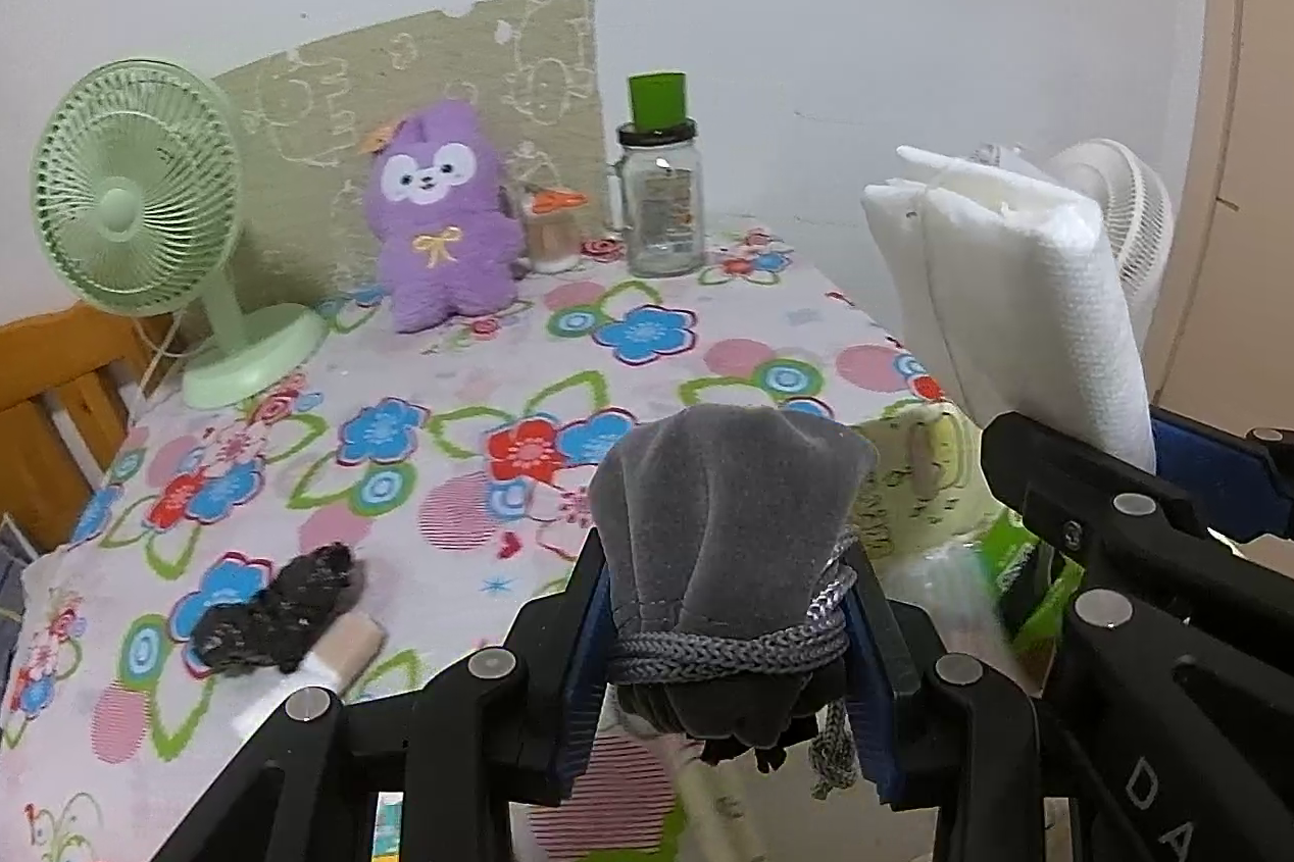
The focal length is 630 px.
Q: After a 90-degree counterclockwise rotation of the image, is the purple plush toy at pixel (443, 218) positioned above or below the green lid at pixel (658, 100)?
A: below
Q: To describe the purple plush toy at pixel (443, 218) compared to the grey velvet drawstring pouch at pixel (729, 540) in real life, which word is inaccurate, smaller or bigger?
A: smaller
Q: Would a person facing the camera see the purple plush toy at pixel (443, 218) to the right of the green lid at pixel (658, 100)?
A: yes
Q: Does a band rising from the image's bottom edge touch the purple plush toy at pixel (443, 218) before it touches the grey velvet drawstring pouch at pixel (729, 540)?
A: no
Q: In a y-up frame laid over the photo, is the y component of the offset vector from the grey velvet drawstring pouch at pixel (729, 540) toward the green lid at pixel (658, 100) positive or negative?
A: positive
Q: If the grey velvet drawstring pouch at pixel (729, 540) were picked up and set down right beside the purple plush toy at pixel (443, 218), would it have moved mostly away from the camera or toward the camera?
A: away from the camera
